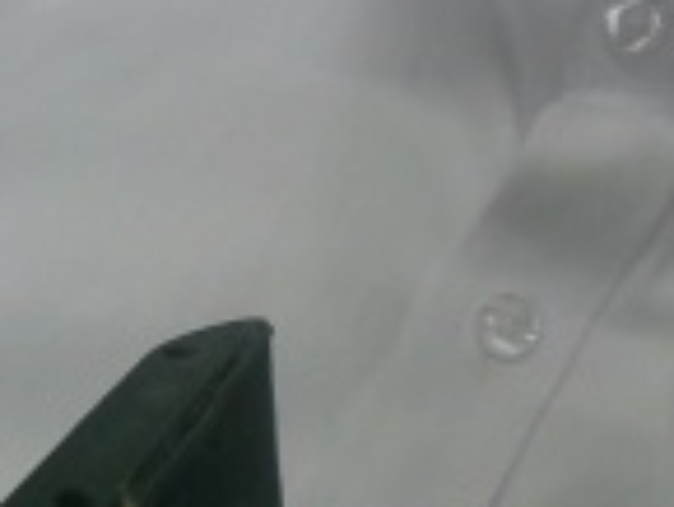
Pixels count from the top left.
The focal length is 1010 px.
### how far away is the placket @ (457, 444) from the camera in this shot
16.0 cm

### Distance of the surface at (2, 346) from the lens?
18.1 cm

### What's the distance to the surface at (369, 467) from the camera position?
16.1 cm

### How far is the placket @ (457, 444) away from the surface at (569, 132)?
6.4 cm

